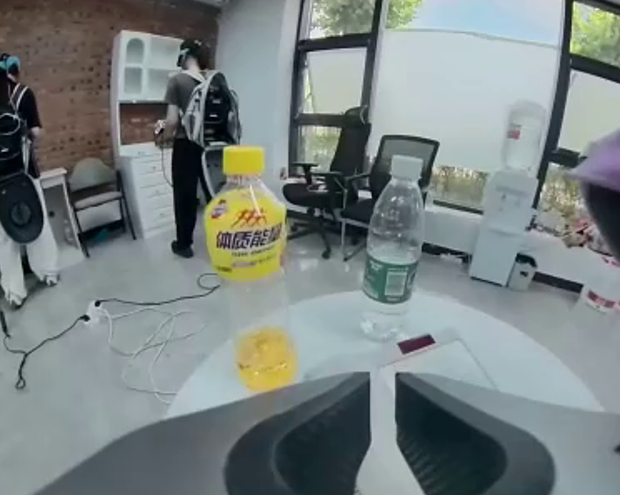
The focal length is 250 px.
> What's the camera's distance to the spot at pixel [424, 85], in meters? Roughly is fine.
1.93m.
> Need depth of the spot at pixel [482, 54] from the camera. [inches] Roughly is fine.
60in.
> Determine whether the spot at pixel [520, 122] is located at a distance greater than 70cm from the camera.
yes
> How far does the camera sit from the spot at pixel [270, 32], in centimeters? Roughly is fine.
Somewhere near 237cm.
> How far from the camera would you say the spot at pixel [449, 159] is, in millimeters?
It's about 2030mm away.
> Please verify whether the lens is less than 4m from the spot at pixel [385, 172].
yes
